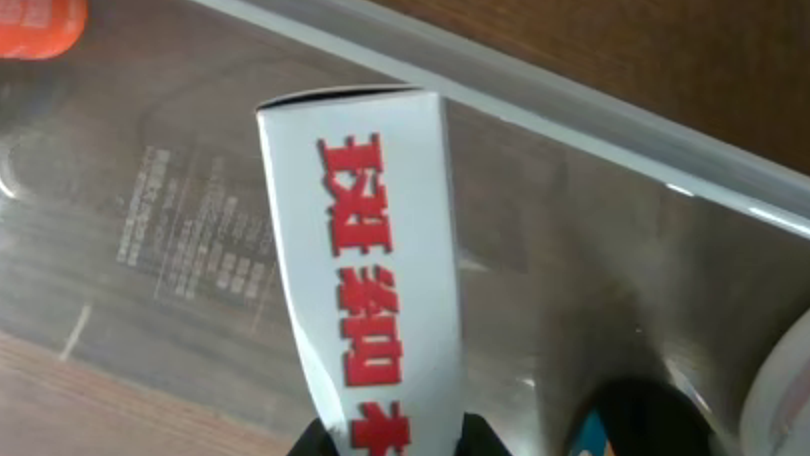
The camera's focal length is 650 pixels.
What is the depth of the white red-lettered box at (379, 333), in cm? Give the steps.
Real size ≈ 2.1 cm
Opposite edges: (297, 341), (458, 326)
Apparent size = √((458 − 297)² + (341 − 326)²) = 162 px
Depth = focal length × real size ÷ apparent size = 650 × 2.1 ÷ 162 = 8.4 cm
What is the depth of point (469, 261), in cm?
17.6
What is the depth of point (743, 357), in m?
0.18
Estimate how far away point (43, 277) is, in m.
0.18
